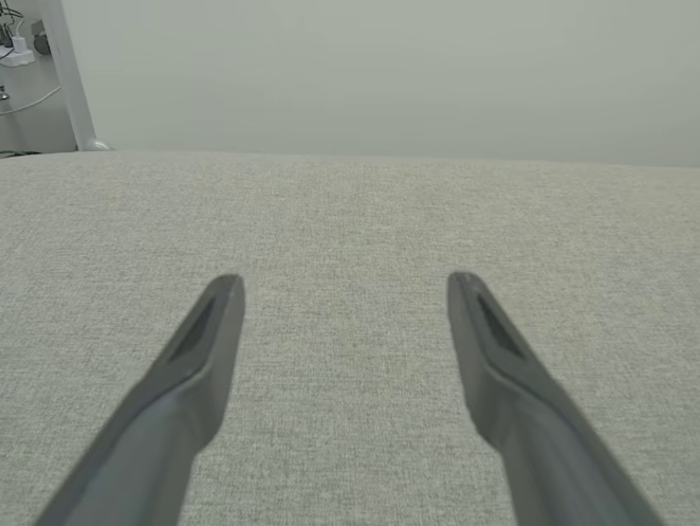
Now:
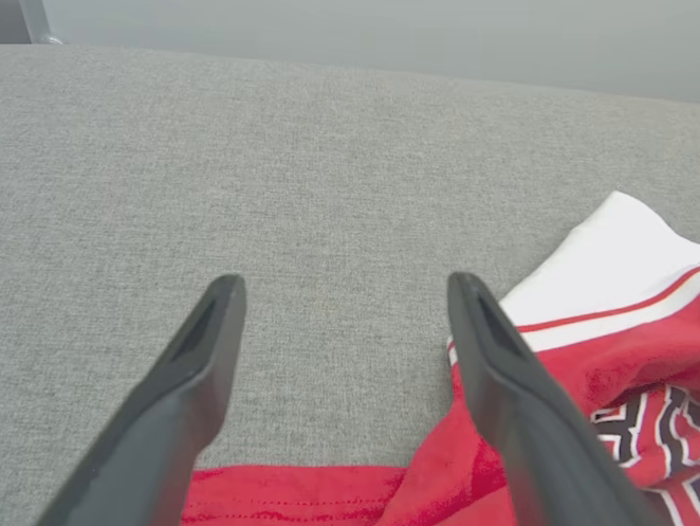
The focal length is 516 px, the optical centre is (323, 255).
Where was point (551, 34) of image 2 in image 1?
[579, 110]
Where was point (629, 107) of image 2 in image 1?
[674, 179]
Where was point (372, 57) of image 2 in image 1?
[402, 143]
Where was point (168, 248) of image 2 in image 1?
hidden
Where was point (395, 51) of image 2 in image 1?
[425, 135]
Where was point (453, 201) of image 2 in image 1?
[510, 290]
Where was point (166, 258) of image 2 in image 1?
hidden
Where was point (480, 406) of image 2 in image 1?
on the gripper
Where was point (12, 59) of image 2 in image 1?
[63, 168]
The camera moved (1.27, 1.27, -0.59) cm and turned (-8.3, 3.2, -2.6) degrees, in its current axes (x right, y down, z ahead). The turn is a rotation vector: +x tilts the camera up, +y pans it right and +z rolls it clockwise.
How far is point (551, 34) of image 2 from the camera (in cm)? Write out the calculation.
Match in image 1: (579, 110)
Lens distortion: small
Without the rotation = (579, 110) rotated by (8.3, -3.2, 2.6) degrees = (564, 42)
Disparity in x = 564 - 551 = 13 px
Pixels from centre = 564 - 323 = 241 px
Depth = (focal length × move right - pixels from centre × move ahead) / disparity = (516 × 1.27 - 241 × (-0.59)) / 13 = (655.32 - (-142.19)) / 13 = 797.51 / 13 = 61.3 cm
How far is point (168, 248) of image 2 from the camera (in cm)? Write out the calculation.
Match in image 1: hidden, so can't triangulate
Estimated depth ≈ 24.8 cm
